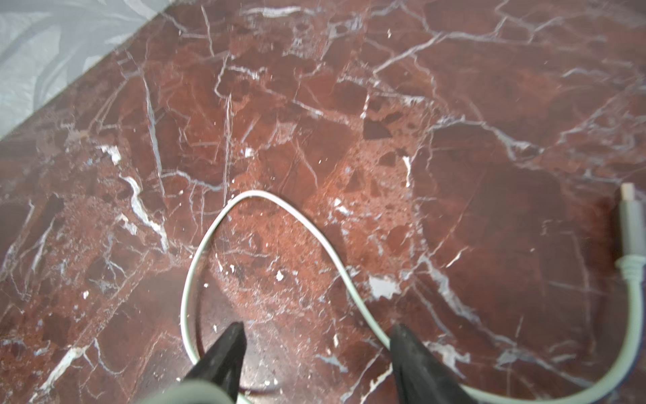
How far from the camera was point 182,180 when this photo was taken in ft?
0.790

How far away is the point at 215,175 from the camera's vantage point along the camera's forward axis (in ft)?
0.767

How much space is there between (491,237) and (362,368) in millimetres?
121

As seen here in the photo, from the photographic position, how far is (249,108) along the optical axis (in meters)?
0.261

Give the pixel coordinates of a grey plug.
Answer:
[630, 216]

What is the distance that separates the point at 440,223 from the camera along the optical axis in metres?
0.169

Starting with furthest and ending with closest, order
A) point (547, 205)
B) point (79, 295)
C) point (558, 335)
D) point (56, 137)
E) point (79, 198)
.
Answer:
point (56, 137), point (79, 198), point (79, 295), point (547, 205), point (558, 335)

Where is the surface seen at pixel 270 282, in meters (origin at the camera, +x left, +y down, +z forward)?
(0.035, 0.058, 0.180)

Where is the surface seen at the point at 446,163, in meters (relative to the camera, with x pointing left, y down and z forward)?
(-0.108, -0.031, 0.186)

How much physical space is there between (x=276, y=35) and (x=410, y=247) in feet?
0.990

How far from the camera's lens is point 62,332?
20.2 cm

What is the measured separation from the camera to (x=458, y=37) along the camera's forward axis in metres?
0.235

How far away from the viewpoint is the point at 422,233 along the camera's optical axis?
0.557 ft

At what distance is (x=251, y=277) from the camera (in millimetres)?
184

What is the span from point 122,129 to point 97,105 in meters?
0.088

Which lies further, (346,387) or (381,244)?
(381,244)

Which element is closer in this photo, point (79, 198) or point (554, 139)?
point (554, 139)

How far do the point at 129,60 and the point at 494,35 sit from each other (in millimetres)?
495
